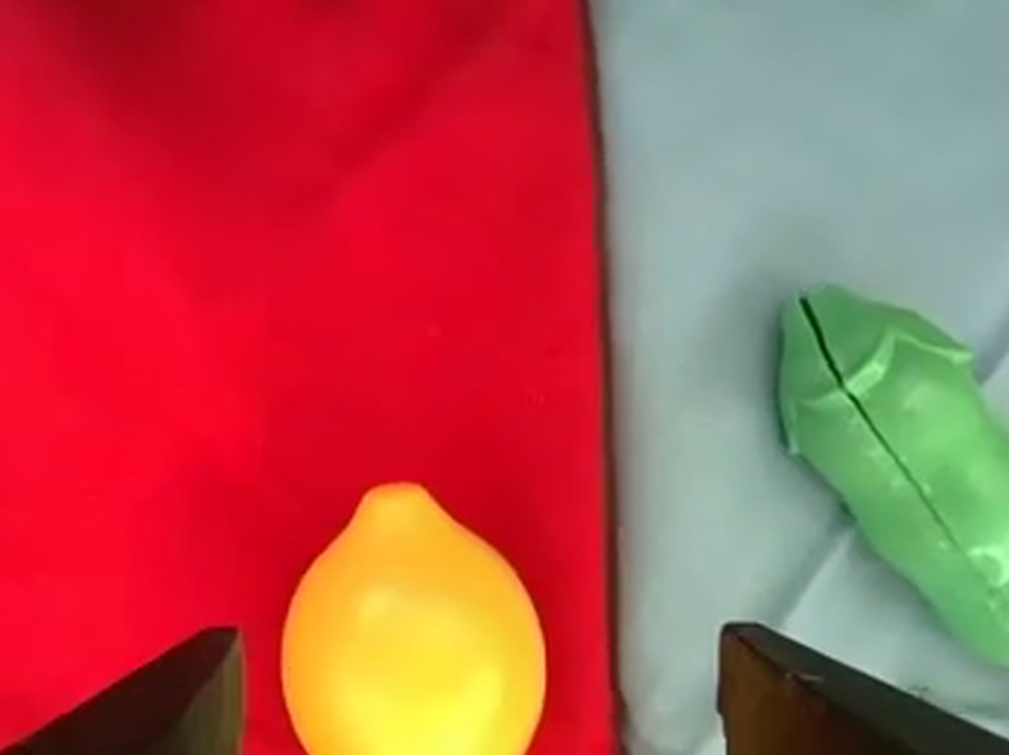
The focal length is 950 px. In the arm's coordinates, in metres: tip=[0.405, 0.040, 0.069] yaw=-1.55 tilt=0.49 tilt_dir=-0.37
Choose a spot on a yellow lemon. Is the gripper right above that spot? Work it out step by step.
Yellow lemon: pixel (412, 669)
Spot straight below the gripper: (391, 651)
Gap right in the picture ~ 0.003 m
Gap up in the picture ~ -0.003 m
Picture right, in the arm's axes = (cos(yaw), sin(yaw)) = (cos(-1.55), sin(-1.55)) = (0.021, -1.000)
Picture up, in the arm's axes = (-sin(yaw), cos(yaw)) = (1.000, 0.021)
Move = gap right * picture right + gap up * picture up = 0.003 * (0.021, -1.000) + (-0.003) * (1.000, 0.021) = (-0.003, -0.003) m
New position = tip + move = (0.405, 0.040) + (-0.003, -0.003) = (0.402, 0.037) m
Length of the move = sqrt((-0.003)**2 + (-0.003)**2) = 0.004 m
Lined up (within 0.02 m)? 0.004 < 0.02, so yes
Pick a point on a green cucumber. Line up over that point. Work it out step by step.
Green cucumber: pixel (943, 479)
Spot straight below the gripper: (391, 651)
Gap right in the picture ~ 0.102 m
Gap up in the picture ~ 0.029 m
Picture right, in the arm's axes = (cos(yaw), sin(yaw)) = (cos(-1.55), sin(-1.55)) = (0.021, -1.000)
Picture up, in the arm's axes = (-sin(yaw), cos(yaw)) = (1.000, 0.021)
Move = gap right * picture right + gap up * picture up = 0.102 * (0.021, -1.000) + 0.029 * (1.000, 0.021) = (0.031, -0.101) m
New position = tip + move = (0.405, 0.040) + (0.031, -0.101) = (0.436, -0.061) m
Length of the move = sqrt(0.031**2 + (-0.101)**2) = 0.106 m
Lined up already (within 0.02 m)? 0.106 >= 0.02, so no
